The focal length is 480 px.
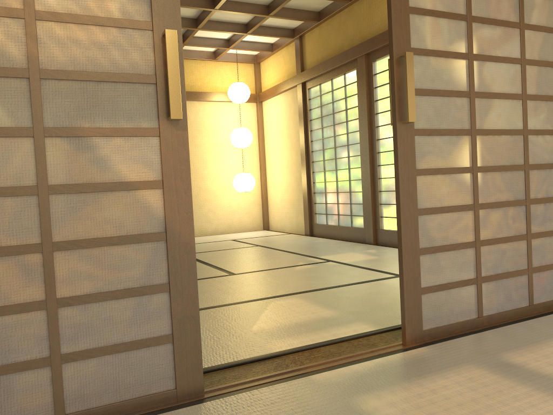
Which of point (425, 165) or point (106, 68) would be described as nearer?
point (106, 68)

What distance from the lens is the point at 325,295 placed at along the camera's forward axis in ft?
10.4

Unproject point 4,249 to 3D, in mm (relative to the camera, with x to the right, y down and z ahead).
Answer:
(-827, 129, 1453)

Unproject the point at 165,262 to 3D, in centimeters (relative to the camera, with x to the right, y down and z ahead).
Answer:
(-39, 19, 167)

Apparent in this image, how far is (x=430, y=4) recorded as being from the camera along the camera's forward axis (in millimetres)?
2183

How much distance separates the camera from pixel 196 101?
7.88 metres

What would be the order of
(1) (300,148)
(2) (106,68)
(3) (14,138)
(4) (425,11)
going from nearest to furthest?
(3) (14,138) < (2) (106,68) < (4) (425,11) < (1) (300,148)

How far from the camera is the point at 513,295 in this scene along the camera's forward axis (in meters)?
2.45

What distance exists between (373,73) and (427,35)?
11.4 feet

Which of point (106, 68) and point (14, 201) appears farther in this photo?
point (106, 68)

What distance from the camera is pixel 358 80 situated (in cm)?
571

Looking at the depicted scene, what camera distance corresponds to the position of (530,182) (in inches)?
98.3

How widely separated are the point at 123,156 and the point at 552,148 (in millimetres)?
2222

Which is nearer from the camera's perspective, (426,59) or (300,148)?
(426,59)

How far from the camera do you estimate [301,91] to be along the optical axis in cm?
695

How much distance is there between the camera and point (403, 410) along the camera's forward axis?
1534 millimetres

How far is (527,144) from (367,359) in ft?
4.63

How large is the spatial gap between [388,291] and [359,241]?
9.19 feet

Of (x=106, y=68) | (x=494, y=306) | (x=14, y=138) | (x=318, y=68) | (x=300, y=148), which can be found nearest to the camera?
(x=14, y=138)

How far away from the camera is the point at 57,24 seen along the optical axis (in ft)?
4.96

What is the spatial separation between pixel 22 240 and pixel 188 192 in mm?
541

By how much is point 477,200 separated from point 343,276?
163 cm

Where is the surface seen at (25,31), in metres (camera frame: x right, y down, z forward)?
(-0.77, -0.54, 1.47)
